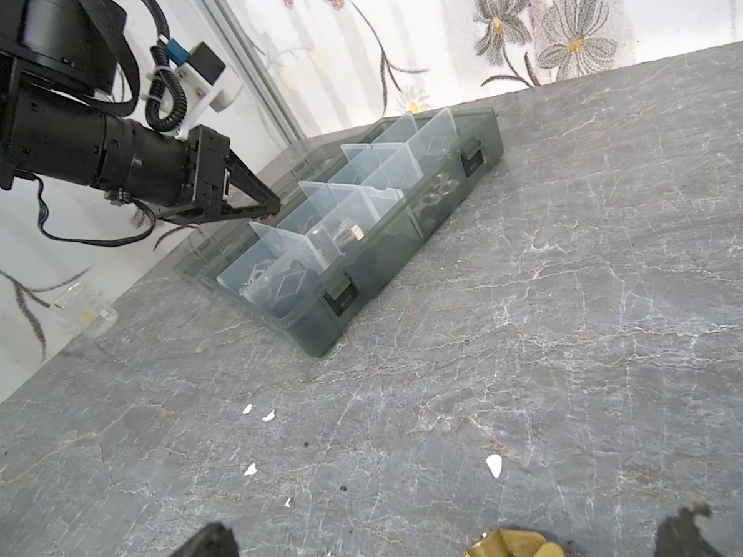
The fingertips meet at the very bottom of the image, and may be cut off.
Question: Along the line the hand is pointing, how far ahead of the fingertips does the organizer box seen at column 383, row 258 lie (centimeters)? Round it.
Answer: 30 cm

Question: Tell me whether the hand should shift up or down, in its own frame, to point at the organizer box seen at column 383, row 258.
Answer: down

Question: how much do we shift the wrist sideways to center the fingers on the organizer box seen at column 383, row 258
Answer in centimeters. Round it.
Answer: 5 cm left

